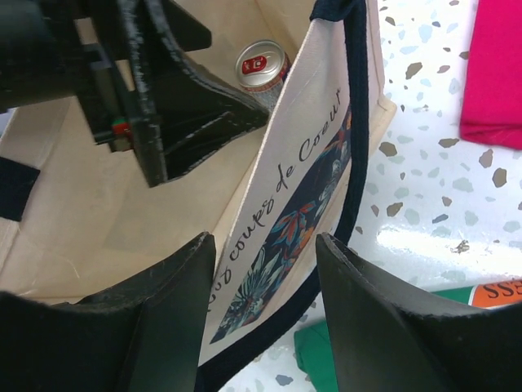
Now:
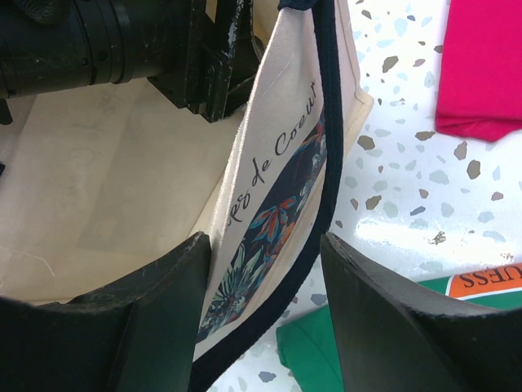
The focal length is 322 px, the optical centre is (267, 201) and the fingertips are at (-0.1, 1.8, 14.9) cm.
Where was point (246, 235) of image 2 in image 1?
[267, 239]
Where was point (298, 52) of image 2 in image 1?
[326, 61]
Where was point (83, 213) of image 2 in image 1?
[109, 215]
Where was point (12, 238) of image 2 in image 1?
[44, 239]
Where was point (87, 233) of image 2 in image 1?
[115, 232]
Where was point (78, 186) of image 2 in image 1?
[105, 189]
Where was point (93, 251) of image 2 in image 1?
[120, 250]
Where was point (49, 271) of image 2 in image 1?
[74, 271]
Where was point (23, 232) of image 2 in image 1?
[54, 232]
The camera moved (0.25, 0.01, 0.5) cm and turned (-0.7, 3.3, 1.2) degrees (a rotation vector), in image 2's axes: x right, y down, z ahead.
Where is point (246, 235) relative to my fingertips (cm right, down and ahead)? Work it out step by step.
Match in image 1: (267, 239)
Lens distortion: small
Without the rotation = (267, 239) rotated by (0.7, -3.3, -1.2) degrees = (249, 235)
Parallax in x = 249 − 246 = 3 px, too small to triangulate
Estimated depth ≈ 16.0 cm
Right of the camera = (x − centre x) × depth ÷ focal length = (246 − 267) × 16.0 ÷ 322 = -1.0 cm
Down from the camera = (y − centre y) × depth ÷ focal length = (235 − 201) × 16.0 ÷ 322 = 1.7 cm
Offset = (right, down, depth) − fingertips = (-1.0, 1.7, 16.0) − (-0.1, 1.8, 14.9) = (-0.9, -0.1, 1.1) cm
Between the fingers? maybe
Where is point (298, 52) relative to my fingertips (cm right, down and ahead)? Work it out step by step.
Match in image 1: (326, 61)
Lens distortion: small
Without the rotation = (326, 61) rotated by (0.7, -3.3, -1.2) degrees = (304, 57)
Parallax in x = 304 − 298 = 6 px, too small to triangulate
Estimated depth ≈ 14.7 cm
Right of the camera = (x − centre x) × depth ÷ focal length = (298 − 267) × 14.7 ÷ 322 = 1.4 cm
Down from the camera = (y − centre y) × depth ÷ focal length = (52 − 201) × 14.7 ÷ 322 = -6.8 cm
Offset = (right, down, depth) − fingertips = (1.4, -6.8, 14.7) − (-0.1, 1.8, 14.9) = (1.5, -8.6, -0.2) cm
Between the fingers? no
